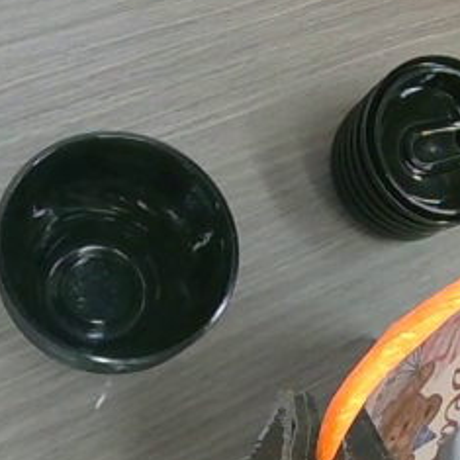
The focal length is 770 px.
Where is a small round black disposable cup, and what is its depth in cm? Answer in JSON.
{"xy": [112, 231], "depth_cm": 35.0}
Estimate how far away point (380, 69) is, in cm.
48.6
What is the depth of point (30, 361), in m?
0.381
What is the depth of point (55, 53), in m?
0.410
